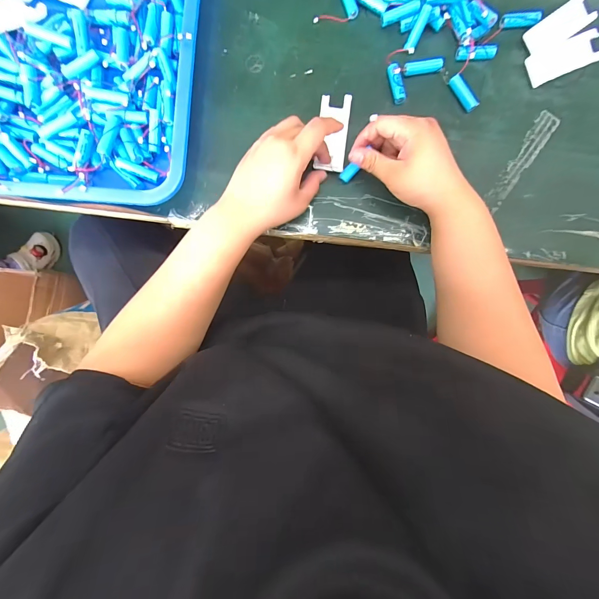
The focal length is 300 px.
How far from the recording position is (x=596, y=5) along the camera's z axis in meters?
0.41

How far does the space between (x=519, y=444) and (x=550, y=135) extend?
0.42m

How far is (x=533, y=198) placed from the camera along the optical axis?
40.0 cm

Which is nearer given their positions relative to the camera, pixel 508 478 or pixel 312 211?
pixel 508 478

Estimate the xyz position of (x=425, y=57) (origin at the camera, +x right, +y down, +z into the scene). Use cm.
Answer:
(17.1, -33.0, 41.0)

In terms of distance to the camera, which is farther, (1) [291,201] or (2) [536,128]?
(2) [536,128]

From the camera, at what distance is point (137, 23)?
1.249 feet

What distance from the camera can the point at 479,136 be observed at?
1.336 ft

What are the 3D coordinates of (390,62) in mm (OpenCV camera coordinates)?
(121, -314, 398)

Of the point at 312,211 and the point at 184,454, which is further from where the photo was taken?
the point at 312,211

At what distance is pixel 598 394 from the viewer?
1.648 ft

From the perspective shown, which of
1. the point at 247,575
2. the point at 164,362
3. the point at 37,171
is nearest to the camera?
the point at 247,575

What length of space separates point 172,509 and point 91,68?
501mm

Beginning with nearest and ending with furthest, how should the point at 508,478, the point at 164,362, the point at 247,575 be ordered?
1. the point at 247,575
2. the point at 508,478
3. the point at 164,362

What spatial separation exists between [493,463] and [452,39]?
51.9cm

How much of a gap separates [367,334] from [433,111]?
0.33m

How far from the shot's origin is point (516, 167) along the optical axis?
15.95 inches

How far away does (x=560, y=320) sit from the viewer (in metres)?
0.61

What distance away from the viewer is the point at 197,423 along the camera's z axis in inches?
8.99

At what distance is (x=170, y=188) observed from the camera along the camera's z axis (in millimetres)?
360

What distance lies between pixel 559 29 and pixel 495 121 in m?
0.14

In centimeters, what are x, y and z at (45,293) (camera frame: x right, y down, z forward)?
(-74.6, -1.6, 88.4)

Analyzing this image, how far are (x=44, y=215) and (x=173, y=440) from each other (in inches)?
52.05
